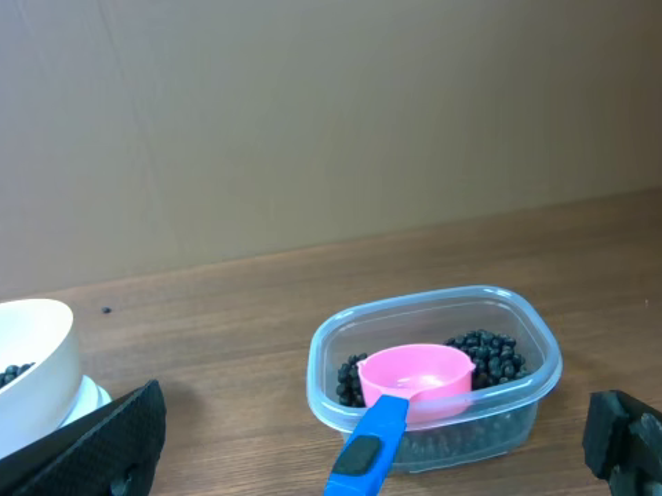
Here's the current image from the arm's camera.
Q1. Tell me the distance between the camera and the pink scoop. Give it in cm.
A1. 30.0 centimetres

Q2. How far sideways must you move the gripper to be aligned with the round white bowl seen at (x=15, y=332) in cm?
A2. 31.8 centimetres left

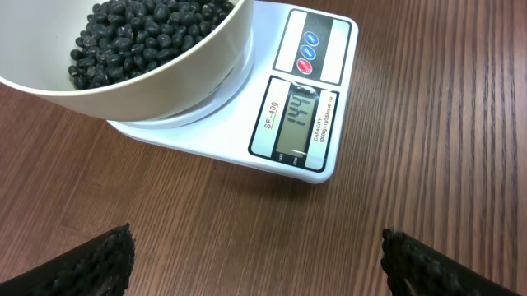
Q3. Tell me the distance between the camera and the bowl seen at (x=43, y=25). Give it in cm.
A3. 19.1 centimetres

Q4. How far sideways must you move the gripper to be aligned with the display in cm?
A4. 2.3 centimetres right

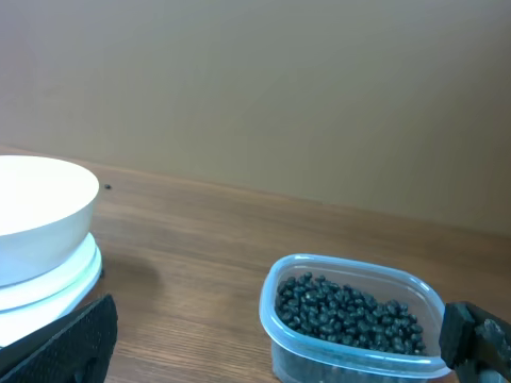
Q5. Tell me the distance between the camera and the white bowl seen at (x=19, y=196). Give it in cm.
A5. 37.9 centimetres

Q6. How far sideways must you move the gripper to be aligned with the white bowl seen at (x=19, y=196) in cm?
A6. 29.6 centimetres left

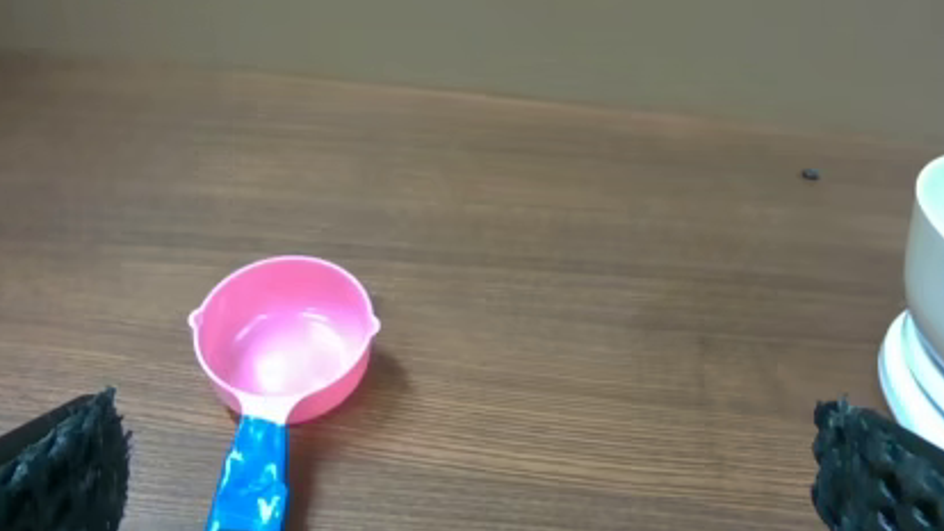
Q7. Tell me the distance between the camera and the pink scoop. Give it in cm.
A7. 32.8 centimetres

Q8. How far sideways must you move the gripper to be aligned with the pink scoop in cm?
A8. 9.0 centimetres left

